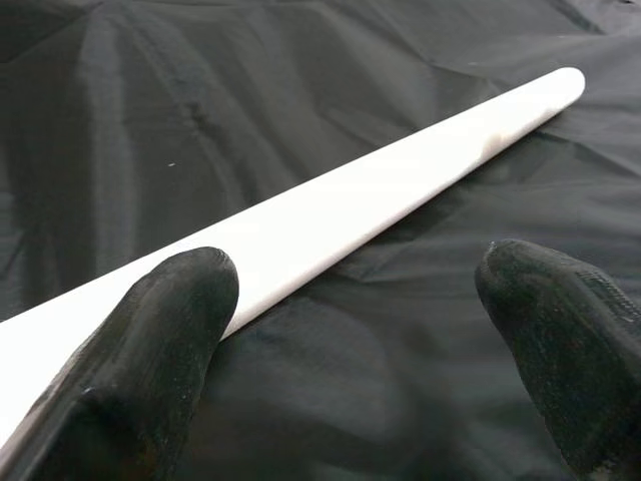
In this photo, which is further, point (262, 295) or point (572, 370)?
point (262, 295)

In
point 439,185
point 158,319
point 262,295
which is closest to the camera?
point 158,319

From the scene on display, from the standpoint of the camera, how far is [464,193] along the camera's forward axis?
20.4cm

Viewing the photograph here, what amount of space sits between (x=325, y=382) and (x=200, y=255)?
0.222ft

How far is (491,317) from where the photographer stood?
9.5cm

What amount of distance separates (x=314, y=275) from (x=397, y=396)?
0.166ft

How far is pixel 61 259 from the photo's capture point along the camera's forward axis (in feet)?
0.490

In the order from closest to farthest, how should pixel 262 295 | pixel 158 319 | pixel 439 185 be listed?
1. pixel 158 319
2. pixel 262 295
3. pixel 439 185

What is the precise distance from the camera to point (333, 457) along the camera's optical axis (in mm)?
118

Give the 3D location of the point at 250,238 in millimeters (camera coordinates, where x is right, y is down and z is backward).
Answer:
(-25, 0, -134)

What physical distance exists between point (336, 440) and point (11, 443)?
0.290 ft

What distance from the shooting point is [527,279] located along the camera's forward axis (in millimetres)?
82

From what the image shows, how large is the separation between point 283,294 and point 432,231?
80 millimetres

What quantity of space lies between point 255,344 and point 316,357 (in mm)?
21

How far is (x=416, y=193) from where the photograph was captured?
177 millimetres

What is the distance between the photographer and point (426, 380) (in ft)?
0.446

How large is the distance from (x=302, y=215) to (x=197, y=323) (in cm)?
7.4

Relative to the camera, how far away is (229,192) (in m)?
0.179

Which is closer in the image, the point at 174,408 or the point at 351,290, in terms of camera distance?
the point at 174,408

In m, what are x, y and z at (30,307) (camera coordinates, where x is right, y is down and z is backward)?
(-0.099, 0.022, -0.135)

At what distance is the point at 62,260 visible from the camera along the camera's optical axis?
14.9cm

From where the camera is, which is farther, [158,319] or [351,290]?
[351,290]

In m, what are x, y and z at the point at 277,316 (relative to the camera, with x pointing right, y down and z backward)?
(-0.017, 0.028, -0.148)
